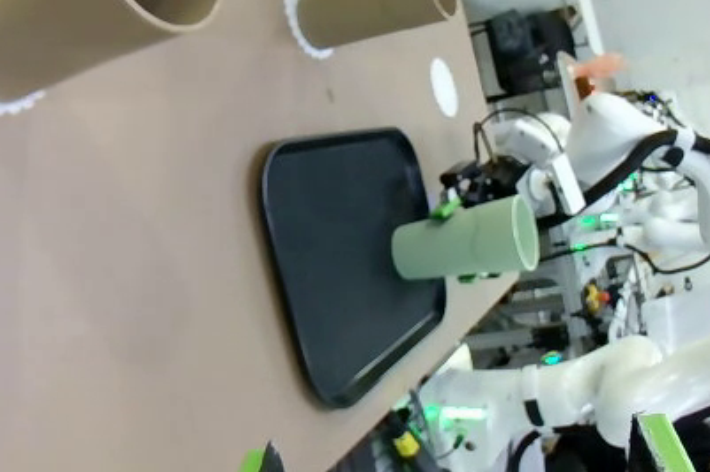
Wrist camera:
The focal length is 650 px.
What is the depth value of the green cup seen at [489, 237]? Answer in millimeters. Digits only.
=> 717
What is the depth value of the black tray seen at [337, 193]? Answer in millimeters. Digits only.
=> 674
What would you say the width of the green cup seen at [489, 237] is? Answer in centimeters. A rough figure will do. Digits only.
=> 7
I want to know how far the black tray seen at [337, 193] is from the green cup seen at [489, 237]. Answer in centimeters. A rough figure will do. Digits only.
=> 18
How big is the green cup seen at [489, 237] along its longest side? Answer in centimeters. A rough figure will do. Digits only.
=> 18
